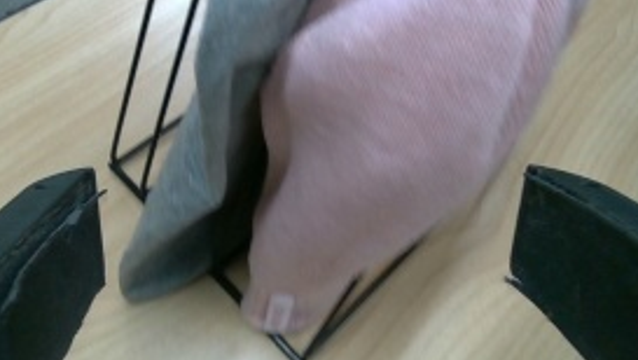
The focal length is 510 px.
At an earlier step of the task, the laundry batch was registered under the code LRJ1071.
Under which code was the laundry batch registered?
LRJ1071

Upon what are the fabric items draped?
The fabric items are draped over a black wire rack.

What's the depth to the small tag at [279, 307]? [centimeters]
22.2 cm

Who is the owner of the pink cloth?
The owner cannot be determined from the photograph.

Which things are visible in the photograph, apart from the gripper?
A grey cloth, a pink cloth with a small pale tag, a black wire frame and a light wood-grain surface are visible.

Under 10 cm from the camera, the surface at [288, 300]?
No

